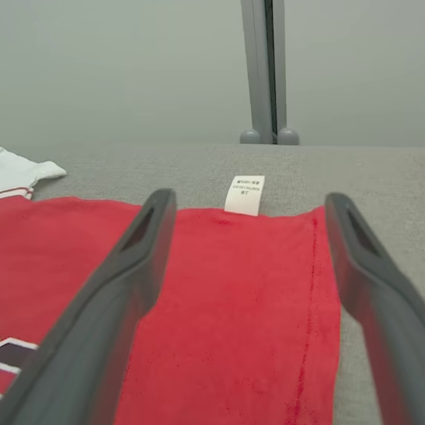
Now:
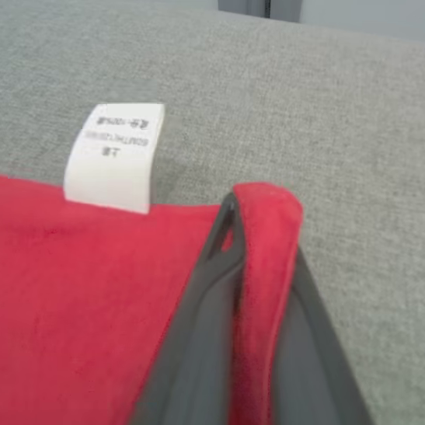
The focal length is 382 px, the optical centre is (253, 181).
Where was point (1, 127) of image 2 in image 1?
[175, 190]
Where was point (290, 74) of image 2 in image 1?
[305, 161]
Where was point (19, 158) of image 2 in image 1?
[189, 199]
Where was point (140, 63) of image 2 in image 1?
[230, 164]
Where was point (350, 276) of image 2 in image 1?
hidden
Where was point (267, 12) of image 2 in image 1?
hidden
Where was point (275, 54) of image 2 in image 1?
[295, 155]
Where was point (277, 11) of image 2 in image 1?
hidden
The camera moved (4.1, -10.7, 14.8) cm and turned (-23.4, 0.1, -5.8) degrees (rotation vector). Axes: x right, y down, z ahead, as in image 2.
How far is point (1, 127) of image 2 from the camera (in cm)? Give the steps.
Match in image 1: (175, 190)
Lens distortion: small
Without the rotation = (175, 190) rotated by (23.4, -0.1, 5.8) degrees = (176, 17)
Shift in x = 176 - 1 = 175 px
Pixels from centre = 176 - 253 = -77 px
Depth = (focal length · move right - pixels from centre · move ahead) / shift = (382 · 4.1 - (-77) · 14.8) / 175 = (1566.2 - (-1139.6)) / 175 = 2705.8 / 175 = 15.5 cm
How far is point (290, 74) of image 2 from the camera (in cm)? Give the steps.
Match in image 1: (305, 161)
Lens distortion: small
Without the rotation = (305, 161) rotated by (23.4, -0.1, 5.8) degrees = (321, -2)
Shift in y = -2 - 74 = -76 px
Pixels from centre = -2 - 181 = -183 px
Depth = (focal length · move down - pixels from centre · move ahead) / shift = (382 · (-10.7) - (-183) · 14.8) / (-76) = (-4087.4 - (-2708.4)) / (-76) = -1379 / (-76) = 18.1 cm
